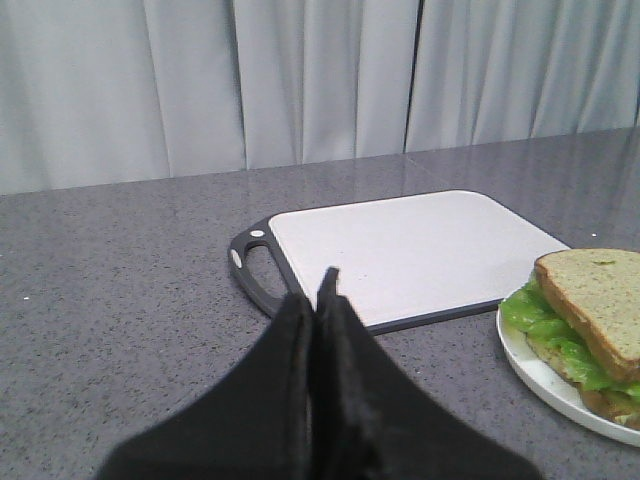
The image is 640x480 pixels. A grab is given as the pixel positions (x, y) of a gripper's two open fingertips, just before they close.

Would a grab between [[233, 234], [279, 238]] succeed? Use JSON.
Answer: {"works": false, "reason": "slips"}

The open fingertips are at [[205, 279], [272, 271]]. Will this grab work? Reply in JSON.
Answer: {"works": true}

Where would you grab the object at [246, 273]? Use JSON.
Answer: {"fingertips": [[218, 273], [257, 266]]}

